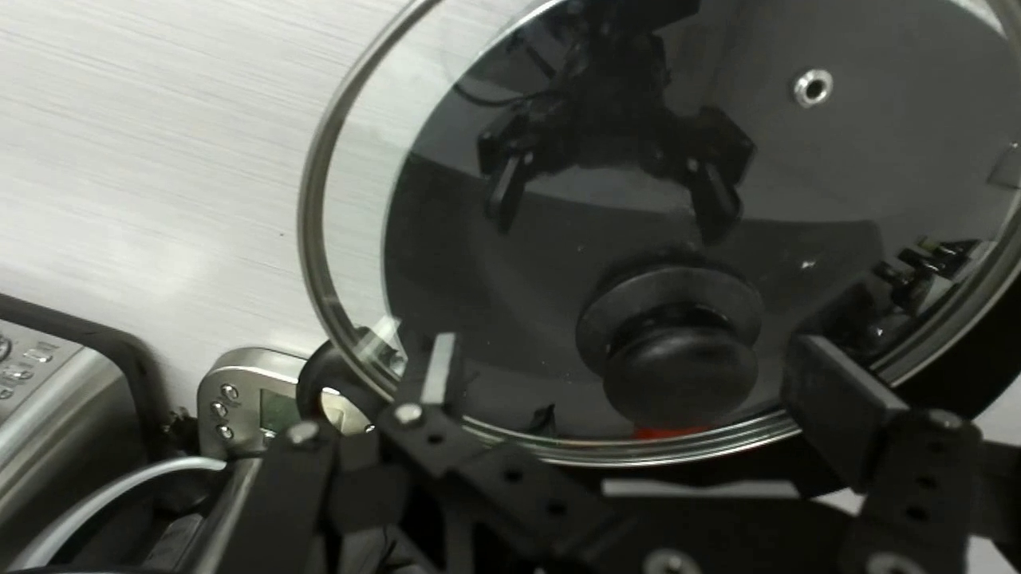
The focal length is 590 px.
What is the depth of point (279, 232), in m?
0.368
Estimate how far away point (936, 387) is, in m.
0.224
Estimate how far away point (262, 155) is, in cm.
33.8
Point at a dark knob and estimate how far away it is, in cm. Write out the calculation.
Location: (682, 371)
Opposite edges: (604, 377), (756, 377)
Span in pixels = 756 - 604 = 152 px
Actual span: about 4.5 cm
Depth = focal length * actual span / span in pixels = 590 * 4.5 / 152 = 17.5 cm
